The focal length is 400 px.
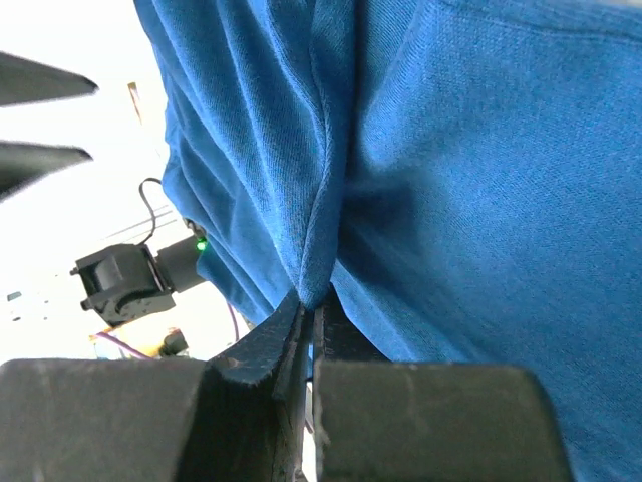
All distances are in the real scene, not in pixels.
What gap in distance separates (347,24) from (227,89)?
5.3 cm

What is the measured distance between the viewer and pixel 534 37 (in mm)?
63

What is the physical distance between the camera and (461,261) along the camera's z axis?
0.342 feet

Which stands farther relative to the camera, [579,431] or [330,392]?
[579,431]

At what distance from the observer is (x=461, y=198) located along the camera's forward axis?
3.66 inches

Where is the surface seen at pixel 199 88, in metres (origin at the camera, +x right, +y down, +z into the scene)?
(-0.045, -0.051, 0.135)

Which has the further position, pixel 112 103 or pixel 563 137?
pixel 112 103

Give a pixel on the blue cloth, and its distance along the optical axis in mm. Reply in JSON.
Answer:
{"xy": [482, 181], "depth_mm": 86}

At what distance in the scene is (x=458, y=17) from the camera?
0.231ft

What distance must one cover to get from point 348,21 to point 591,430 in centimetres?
11.7

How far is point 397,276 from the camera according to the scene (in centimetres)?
13.5

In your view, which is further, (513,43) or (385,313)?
(385,313)

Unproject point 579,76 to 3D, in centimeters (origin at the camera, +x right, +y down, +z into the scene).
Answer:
(4.0, -2.6, 6.2)

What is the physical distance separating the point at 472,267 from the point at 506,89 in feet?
0.152

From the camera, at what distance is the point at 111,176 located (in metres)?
0.699

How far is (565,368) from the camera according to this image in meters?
0.093

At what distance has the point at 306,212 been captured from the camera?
117mm

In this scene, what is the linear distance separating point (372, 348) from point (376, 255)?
0.194 ft
